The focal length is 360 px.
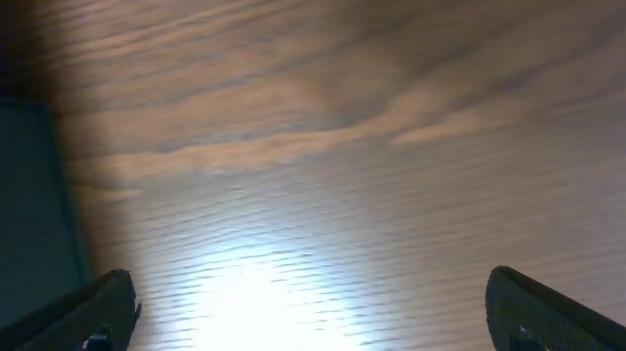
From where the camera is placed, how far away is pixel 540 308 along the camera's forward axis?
0.070m

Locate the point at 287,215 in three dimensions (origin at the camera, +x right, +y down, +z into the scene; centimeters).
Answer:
(-1.4, 2.2, 19.6)

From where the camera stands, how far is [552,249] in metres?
0.181

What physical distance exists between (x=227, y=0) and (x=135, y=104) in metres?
0.076

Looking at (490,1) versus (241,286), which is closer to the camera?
(490,1)

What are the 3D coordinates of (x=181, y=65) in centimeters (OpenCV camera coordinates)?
(-7.1, -6.0, 19.2)

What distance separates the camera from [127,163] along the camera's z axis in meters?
0.203

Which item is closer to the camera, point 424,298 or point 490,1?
point 490,1

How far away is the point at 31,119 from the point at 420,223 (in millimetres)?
219

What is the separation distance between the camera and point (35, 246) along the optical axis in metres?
0.185

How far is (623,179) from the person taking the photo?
0.173 m

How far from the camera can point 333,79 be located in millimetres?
183

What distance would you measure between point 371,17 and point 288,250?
128 mm

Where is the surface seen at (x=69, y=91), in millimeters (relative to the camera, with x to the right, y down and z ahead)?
(-140, -48, 202)

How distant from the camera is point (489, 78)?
0.572 feet

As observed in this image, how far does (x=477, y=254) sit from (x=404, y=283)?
0.130ft

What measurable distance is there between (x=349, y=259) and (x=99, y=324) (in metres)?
0.132

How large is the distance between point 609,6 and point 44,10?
0.953 feet

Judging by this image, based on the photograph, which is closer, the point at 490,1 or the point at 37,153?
the point at 490,1

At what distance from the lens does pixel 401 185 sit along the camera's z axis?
0.186m

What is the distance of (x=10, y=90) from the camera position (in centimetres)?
20.7
